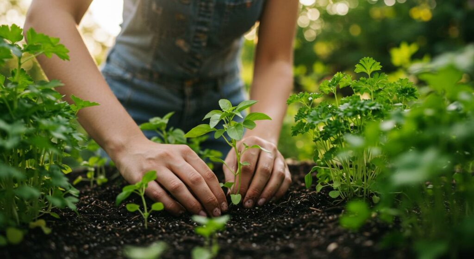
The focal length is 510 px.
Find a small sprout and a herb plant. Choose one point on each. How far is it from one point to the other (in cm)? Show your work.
Small sprout: pixel (232, 135), depth ≈ 68.5 cm
Herb plant: pixel (348, 127), depth ≈ 69.5 cm
Difference in the image plane ≈ 16.1 cm
Depth difference = 69.5 − 68.5 = 1.0 cm
Total distance = √(difference in the image plane² + depth difference²) = √(16.1² + 1.0²) = 16.1 cm
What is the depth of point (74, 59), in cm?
84.0
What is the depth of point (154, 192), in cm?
73.3
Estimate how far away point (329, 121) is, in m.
0.67
